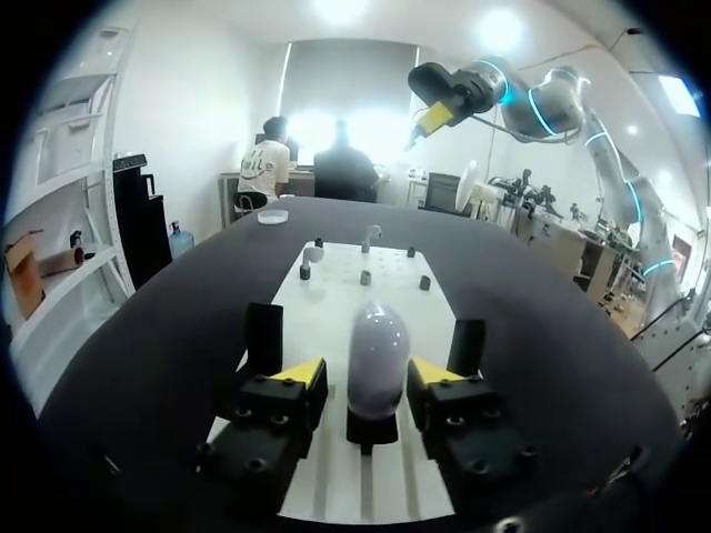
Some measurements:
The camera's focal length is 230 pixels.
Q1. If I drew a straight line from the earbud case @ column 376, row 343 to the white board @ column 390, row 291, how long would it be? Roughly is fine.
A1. 14 cm.

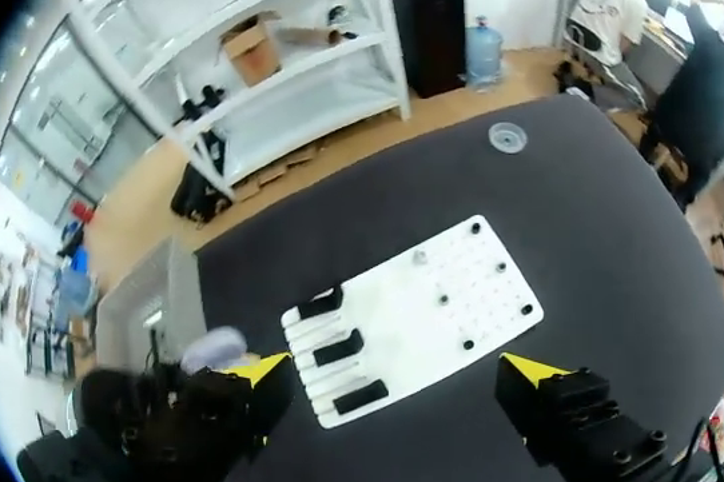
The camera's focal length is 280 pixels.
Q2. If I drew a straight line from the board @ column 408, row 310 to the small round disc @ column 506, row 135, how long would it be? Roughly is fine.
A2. 33 cm.

